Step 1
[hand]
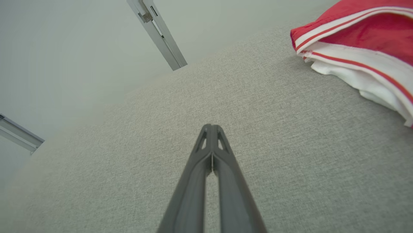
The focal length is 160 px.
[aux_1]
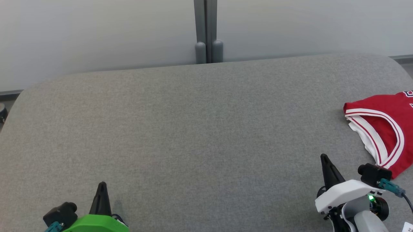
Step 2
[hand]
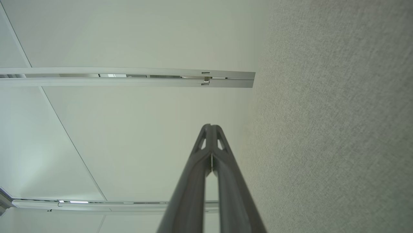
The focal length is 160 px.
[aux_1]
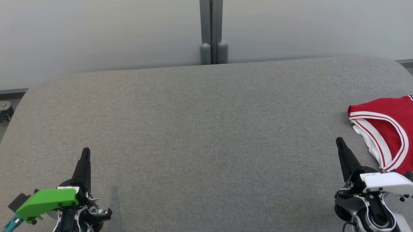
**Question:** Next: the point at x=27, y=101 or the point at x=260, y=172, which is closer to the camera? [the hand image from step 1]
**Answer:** point at x=260, y=172

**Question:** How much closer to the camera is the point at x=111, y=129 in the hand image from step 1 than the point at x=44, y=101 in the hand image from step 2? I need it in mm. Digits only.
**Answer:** 354

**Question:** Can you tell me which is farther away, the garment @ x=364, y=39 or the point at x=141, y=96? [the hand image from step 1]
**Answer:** point at x=141, y=96

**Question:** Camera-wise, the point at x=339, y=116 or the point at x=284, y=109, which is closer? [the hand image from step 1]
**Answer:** point at x=339, y=116

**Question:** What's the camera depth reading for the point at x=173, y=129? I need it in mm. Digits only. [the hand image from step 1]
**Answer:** 241

